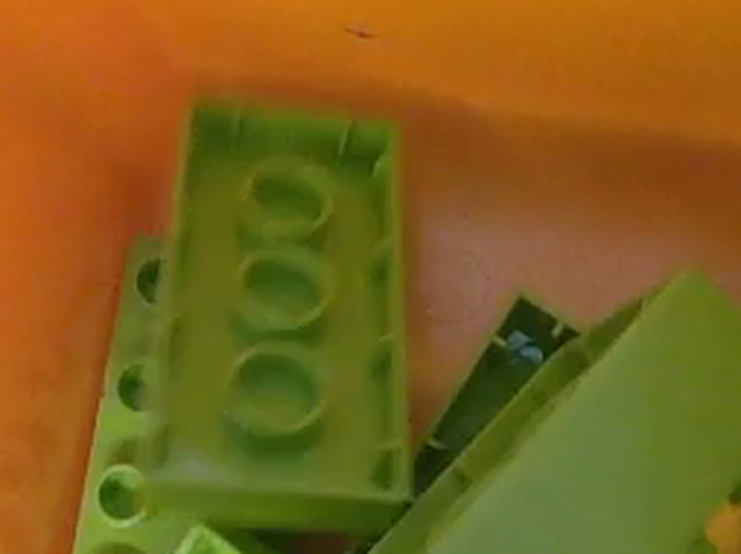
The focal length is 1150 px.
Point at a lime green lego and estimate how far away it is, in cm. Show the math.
Position in the image: (281, 333)
Edges: (158, 310), (402, 326)
Size in pixels = √((402 − 158)² + (326 − 310)²) = 245 px
True size ≈ 3.2 cm
Depth = focal length × true size / size in pixels = 1150 × 3.2 / 245 = 15.0 cm
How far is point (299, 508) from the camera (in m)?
0.141
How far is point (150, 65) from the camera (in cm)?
16.7
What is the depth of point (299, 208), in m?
0.162
